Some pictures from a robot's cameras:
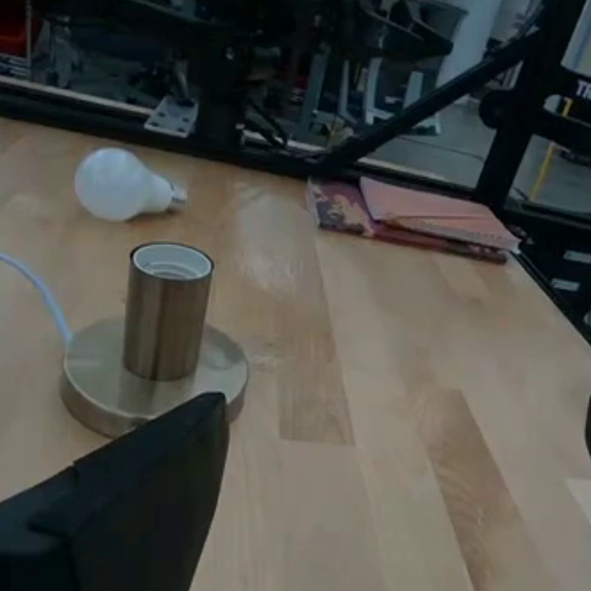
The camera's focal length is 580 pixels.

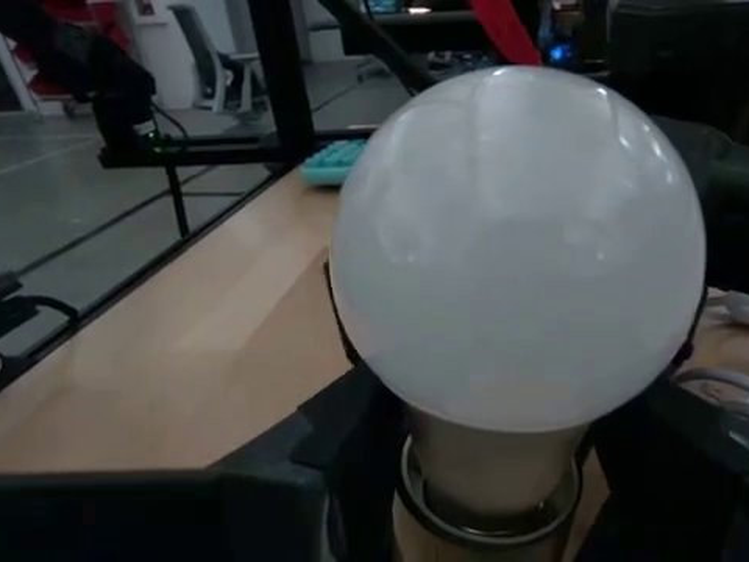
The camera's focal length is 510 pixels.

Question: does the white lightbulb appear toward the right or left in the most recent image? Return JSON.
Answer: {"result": "right"}

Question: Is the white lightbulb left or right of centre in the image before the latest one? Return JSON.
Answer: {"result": "left"}

